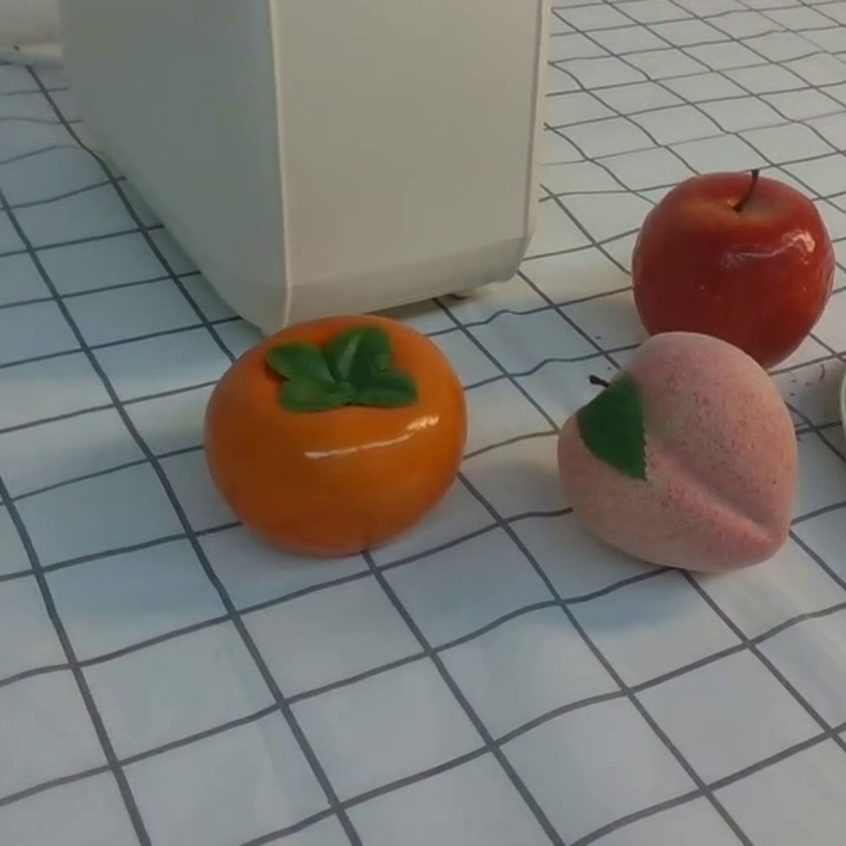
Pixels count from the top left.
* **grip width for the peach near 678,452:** 8cm
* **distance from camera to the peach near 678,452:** 40cm
